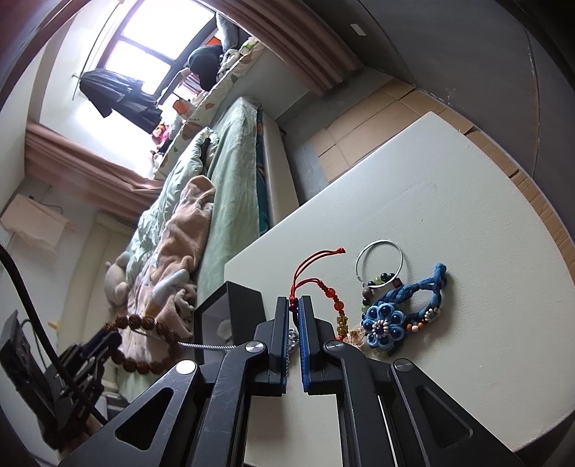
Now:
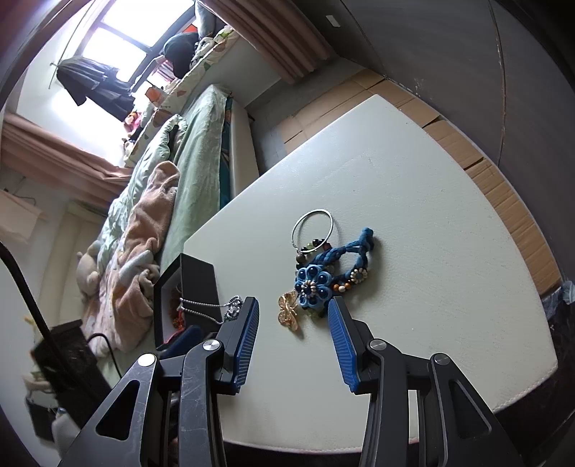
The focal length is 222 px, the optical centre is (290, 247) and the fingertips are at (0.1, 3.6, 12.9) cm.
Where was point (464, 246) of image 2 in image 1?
[528, 283]
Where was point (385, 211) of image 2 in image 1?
[452, 243]
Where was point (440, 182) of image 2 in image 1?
[506, 214]
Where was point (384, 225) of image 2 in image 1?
[452, 259]
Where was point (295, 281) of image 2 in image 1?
[362, 318]
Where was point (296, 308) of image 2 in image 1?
[363, 346]
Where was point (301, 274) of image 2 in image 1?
[372, 313]
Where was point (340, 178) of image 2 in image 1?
[403, 206]
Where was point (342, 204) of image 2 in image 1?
[407, 234]
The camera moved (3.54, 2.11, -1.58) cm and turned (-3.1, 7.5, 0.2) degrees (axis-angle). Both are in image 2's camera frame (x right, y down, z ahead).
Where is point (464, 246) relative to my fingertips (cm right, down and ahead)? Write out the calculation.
Match in image 1: (528, 283)
Lens distortion: too large to triangulate
Depth ≈ 12.9 cm
Right of the camera ≈ 13.0 cm
Down from the camera ≈ 0.0 cm
Offset = (right, down, depth) - fingertips = (13.0, 0.0, 12.9) - (0.1, 3.6, 12.9) = (12.9, -3.6, 0.0) cm
If I closed now, would that point be between the fingertips? no
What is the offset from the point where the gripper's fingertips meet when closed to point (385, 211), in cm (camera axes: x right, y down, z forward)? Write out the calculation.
Match in image 1: (452, 243)
Lens distortion: too large to triangulate
Depth ≈ 18.4 cm
Right of the camera ≈ 8.5 cm
Down from the camera ≈ -3.2 cm
Offset = (right, down, depth) - fingertips = (8.5, -3.2, 18.4) - (0.1, 3.6, 12.9) = (8.4, -6.8, 5.5) cm
If I closed now, would that point be between the fingertips? no
